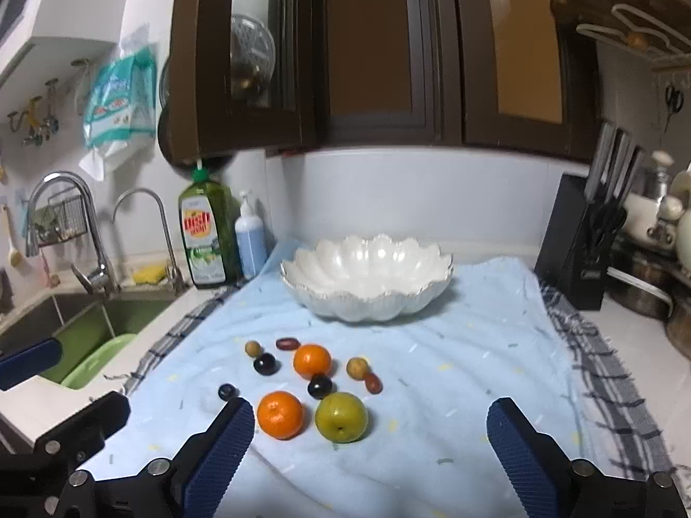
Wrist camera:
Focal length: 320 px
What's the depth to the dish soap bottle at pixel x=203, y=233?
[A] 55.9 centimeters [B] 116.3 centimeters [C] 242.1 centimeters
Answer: [A] 55.9 centimeters
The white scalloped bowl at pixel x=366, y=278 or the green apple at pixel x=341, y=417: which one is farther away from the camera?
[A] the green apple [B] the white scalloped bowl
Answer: [B] the white scalloped bowl
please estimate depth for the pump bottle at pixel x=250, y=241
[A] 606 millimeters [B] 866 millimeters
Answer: [A] 606 millimeters
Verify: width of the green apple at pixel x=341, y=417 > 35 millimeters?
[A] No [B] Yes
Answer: [B] Yes
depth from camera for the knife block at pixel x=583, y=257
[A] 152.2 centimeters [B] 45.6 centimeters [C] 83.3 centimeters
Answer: [B] 45.6 centimeters
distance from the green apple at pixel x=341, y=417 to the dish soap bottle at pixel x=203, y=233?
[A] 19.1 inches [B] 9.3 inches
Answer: [A] 19.1 inches
